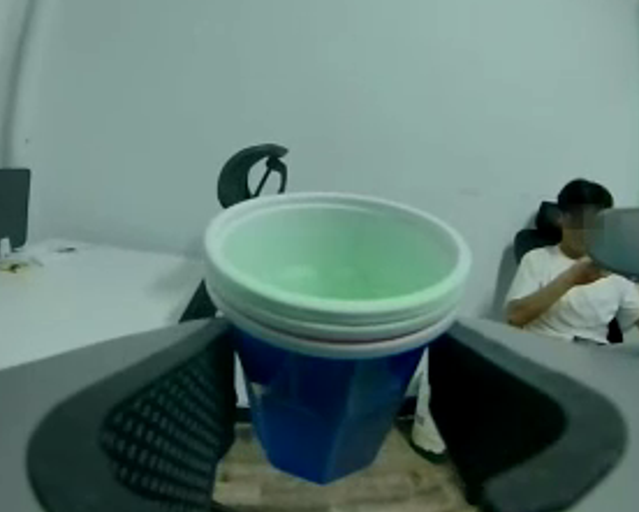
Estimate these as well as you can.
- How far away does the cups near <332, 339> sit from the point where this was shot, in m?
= 0.073
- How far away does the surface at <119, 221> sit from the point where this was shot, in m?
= 1.140
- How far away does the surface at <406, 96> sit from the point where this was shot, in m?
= 1.255
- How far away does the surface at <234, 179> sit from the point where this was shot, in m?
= 0.698
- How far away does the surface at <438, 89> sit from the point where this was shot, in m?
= 1.269
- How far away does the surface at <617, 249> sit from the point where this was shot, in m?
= 0.113
